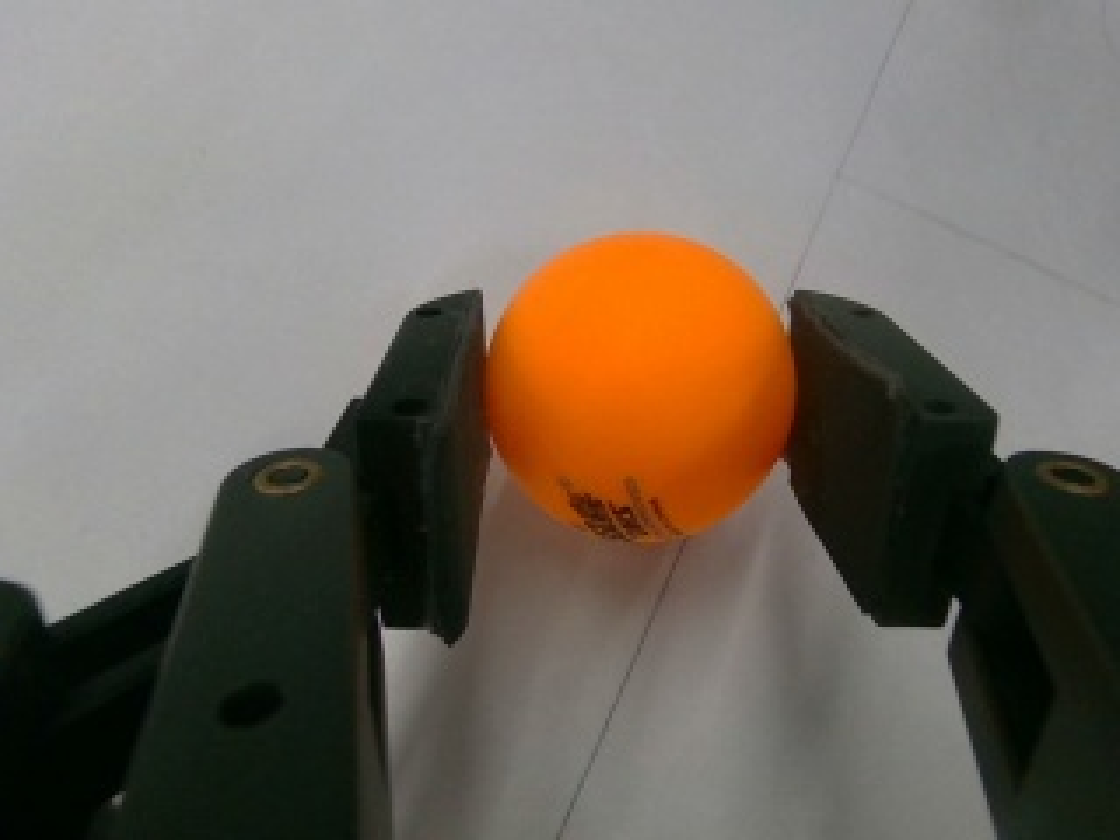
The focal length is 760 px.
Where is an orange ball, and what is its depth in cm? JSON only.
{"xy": [642, 390], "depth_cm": 7.7}
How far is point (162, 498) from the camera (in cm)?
11.5
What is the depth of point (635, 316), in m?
0.079
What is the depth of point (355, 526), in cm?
6.9
